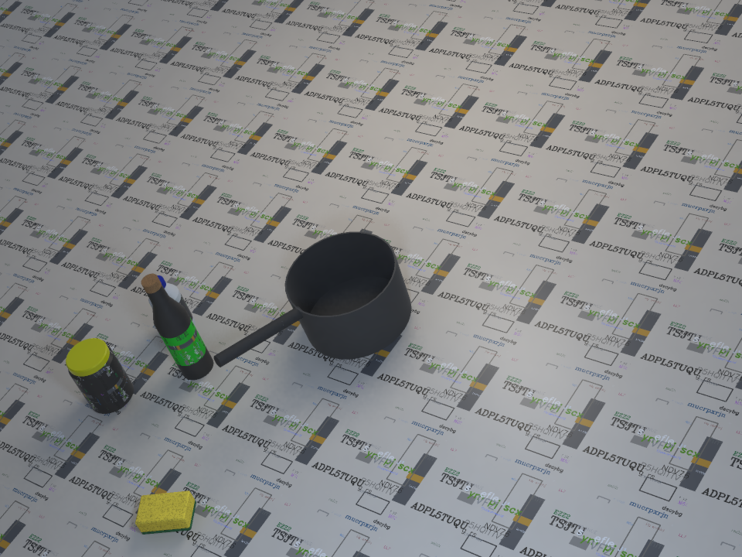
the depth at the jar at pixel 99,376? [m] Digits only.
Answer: 2.44
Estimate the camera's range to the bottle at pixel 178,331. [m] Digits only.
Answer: 2.42
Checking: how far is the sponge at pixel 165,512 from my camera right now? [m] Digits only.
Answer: 2.27
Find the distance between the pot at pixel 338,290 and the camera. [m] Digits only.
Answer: 2.56
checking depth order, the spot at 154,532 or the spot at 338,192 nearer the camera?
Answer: spot at 154,532
